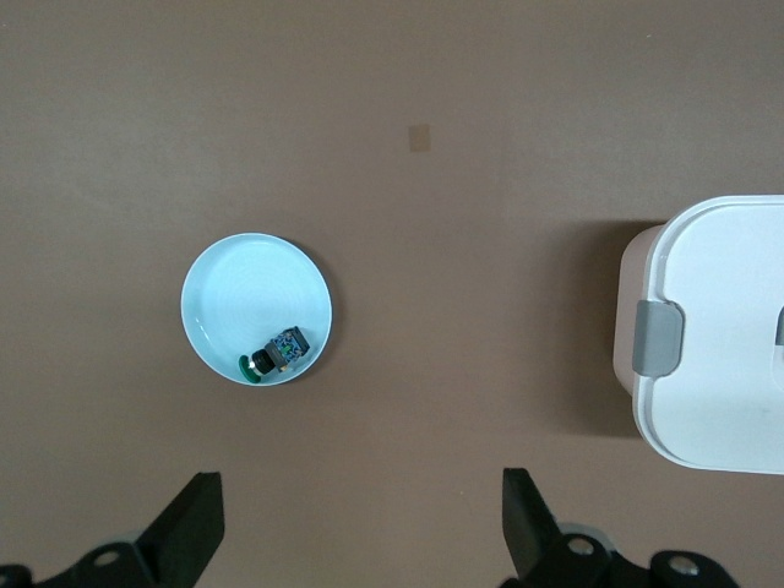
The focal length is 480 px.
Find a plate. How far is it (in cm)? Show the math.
Position in the image: (251, 288)
Edges: (181, 309), (331, 309)
Apparent size = 331 - 181 = 150 px
Real size ≈ 18.6 cm
Distance from the camera = focal length * real size / apparent size = 480 * 18.6 / 150 = 59.5 cm
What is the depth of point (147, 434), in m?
0.627
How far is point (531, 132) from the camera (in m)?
0.530
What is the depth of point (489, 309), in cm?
56.2
